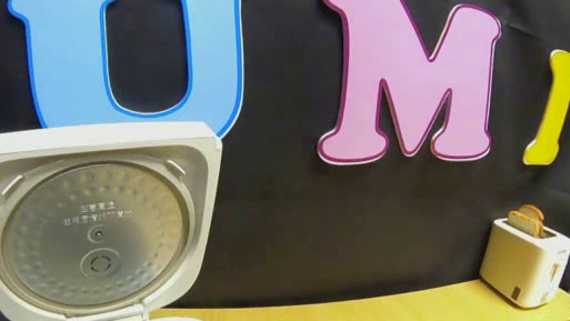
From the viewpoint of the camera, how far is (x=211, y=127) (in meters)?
0.46

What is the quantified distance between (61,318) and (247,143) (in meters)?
0.35

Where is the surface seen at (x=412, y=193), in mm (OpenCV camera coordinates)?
(229, 60, 600)

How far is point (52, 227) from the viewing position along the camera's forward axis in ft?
0.85

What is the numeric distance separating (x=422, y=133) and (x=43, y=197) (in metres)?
0.54

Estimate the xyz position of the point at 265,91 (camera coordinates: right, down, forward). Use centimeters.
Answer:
(-2.4, -10.5, 47.4)

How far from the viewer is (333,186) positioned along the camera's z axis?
552mm

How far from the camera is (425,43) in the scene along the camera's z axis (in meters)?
0.51

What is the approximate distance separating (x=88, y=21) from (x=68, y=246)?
32.2 cm

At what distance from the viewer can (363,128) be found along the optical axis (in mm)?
525

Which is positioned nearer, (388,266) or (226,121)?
(226,121)

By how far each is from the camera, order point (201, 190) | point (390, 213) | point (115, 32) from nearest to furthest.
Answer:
1. point (201, 190)
2. point (115, 32)
3. point (390, 213)

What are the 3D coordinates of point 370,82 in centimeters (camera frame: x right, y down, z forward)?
(13.0, -12.7, 50.3)

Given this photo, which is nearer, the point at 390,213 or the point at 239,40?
the point at 239,40

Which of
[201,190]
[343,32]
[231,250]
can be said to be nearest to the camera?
[201,190]

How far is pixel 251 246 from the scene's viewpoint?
560mm

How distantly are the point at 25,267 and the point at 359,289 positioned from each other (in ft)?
1.96

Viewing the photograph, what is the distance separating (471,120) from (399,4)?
0.25 m

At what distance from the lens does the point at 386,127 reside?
21.08 inches

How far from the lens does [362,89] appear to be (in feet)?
1.65

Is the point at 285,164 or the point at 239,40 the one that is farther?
the point at 285,164

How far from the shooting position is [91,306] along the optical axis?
0.32m

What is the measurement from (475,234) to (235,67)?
0.63 m
